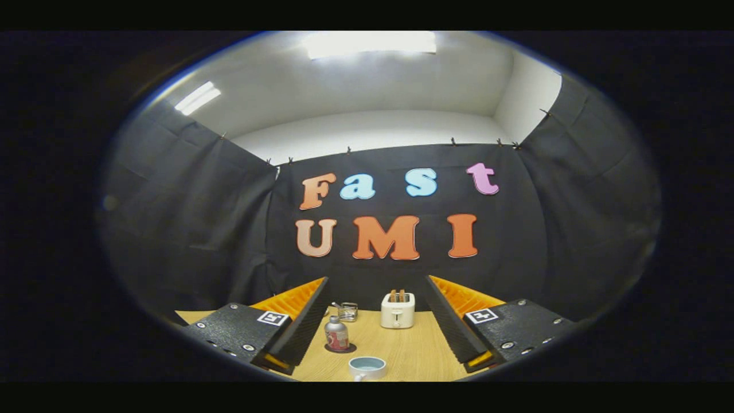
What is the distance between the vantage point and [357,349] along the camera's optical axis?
1.773 feet

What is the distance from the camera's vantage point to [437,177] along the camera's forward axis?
1.148 metres

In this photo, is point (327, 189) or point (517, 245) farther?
point (327, 189)

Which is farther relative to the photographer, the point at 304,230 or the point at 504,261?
the point at 304,230

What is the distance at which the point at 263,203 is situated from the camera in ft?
4.779

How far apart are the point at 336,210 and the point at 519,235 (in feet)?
4.045

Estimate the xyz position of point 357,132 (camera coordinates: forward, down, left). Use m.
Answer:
(1.831, -1.005, 0.149)

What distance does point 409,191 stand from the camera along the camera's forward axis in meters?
1.172

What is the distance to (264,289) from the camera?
1188 millimetres

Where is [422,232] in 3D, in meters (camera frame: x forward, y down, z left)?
(1.066, 0.123, -0.297)

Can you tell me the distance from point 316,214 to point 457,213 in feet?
3.167

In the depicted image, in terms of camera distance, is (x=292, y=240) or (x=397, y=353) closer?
(x=397, y=353)

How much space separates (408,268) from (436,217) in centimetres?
37.7

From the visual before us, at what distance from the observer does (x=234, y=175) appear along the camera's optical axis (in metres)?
1.214

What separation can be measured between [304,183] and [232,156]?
724mm

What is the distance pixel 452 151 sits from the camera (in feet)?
3.899

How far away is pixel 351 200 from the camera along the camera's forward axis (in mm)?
1287
